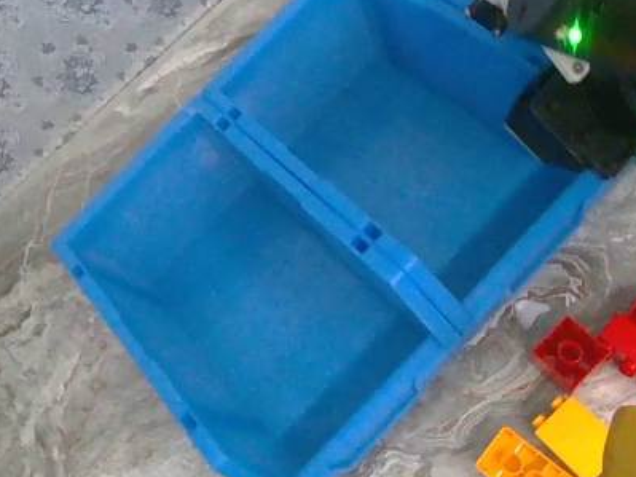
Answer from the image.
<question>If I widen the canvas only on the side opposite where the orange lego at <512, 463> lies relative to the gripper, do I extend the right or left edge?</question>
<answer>left</answer>
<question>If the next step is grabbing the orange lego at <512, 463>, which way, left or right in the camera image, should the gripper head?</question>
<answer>right</answer>
